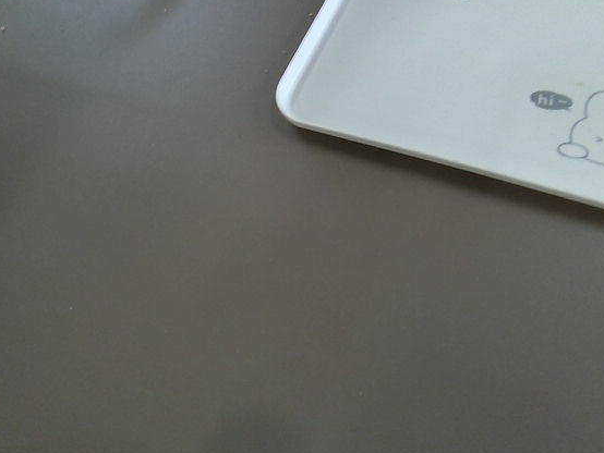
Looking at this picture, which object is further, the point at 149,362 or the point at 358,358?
the point at 149,362

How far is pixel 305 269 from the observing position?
0.36 meters

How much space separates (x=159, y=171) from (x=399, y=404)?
26.3cm

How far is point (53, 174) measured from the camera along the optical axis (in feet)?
1.46

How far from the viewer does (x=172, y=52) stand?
18.99 inches

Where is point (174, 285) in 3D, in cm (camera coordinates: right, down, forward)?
(-9.5, 4.4, 37.4)

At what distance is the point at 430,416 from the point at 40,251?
325mm

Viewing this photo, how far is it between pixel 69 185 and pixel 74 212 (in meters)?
0.03

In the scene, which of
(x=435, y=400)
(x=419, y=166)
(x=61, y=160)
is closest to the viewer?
(x=435, y=400)

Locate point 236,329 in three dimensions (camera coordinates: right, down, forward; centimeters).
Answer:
(-4.6, 7.2, 35.0)

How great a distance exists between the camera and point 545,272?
0.33m

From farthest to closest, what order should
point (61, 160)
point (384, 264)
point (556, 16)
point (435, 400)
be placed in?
point (61, 160), point (556, 16), point (384, 264), point (435, 400)

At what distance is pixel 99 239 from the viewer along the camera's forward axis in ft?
1.33

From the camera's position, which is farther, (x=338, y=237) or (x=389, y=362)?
(x=338, y=237)

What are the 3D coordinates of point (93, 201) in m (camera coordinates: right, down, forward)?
(-0.177, -0.021, 0.423)

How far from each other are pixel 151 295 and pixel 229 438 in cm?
11.9

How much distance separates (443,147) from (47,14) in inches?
18.06

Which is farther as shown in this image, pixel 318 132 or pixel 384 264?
pixel 318 132

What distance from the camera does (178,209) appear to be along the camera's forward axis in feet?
1.32

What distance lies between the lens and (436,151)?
1.232 ft

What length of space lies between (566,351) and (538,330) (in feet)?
0.06

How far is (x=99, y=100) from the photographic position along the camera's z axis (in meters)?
0.47

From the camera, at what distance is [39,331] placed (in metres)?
0.38
